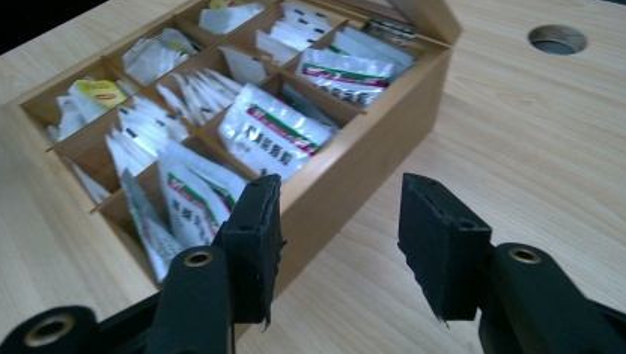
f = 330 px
quick q: the box wall seen at (355, 169) under 0.3 m from the cam? (Y/N) -> Y
how far the spot at (211, 261) from the box wall seen at (355, 169)
(Unit: meters) -> roughly 0.137 m
what depth is the spot at (598, 154) at
(Unit: meters) -> I'd say 0.237 m.
